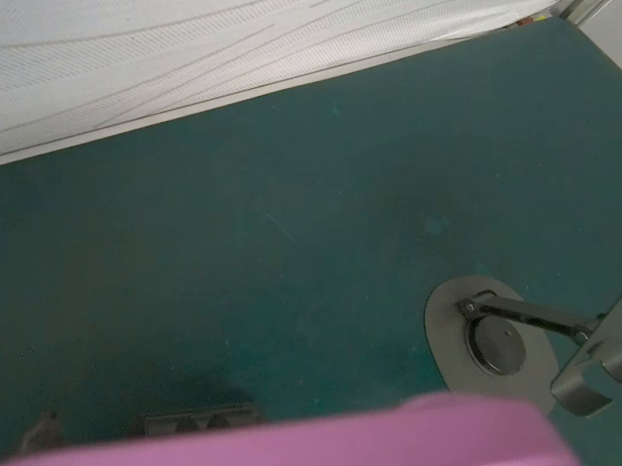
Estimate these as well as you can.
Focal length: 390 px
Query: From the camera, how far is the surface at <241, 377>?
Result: 21.5 centimetres
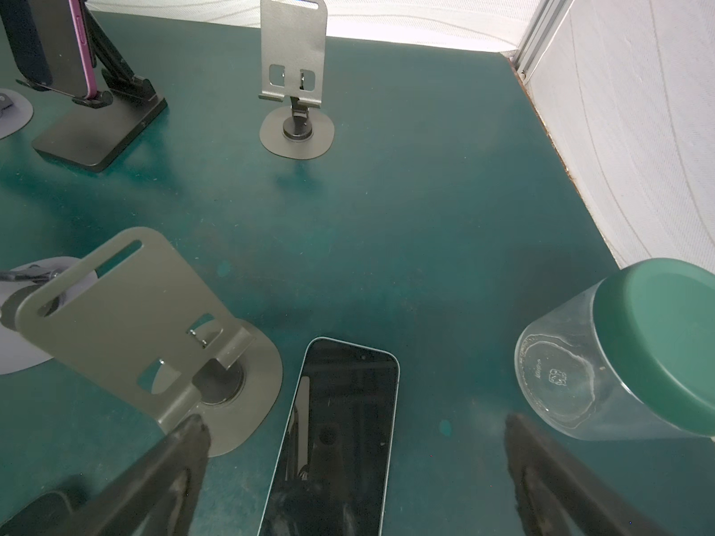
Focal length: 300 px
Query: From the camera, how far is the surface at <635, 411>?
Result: 16.0 centimetres
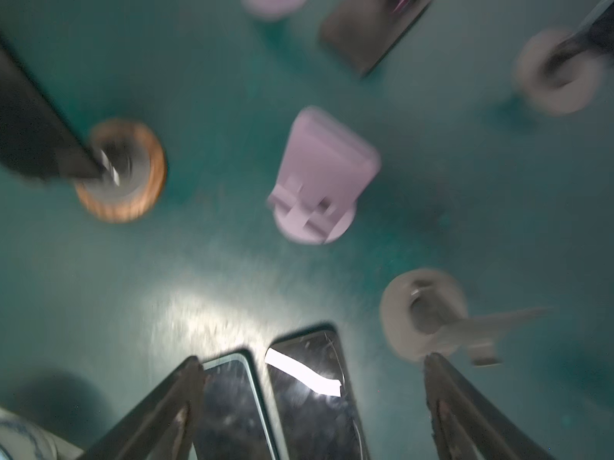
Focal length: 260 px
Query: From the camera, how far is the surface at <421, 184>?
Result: 26.5 centimetres
